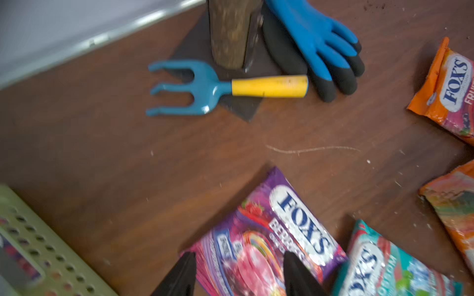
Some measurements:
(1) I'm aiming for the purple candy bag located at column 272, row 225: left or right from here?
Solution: right
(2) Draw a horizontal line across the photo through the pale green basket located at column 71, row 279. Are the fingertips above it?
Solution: yes
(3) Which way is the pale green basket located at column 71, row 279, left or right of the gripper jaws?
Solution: left
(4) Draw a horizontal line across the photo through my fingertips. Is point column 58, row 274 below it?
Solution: yes
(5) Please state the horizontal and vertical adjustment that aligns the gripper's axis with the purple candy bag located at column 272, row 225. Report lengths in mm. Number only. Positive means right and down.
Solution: (+41, +64)
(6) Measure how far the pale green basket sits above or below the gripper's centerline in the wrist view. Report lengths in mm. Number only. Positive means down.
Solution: +76
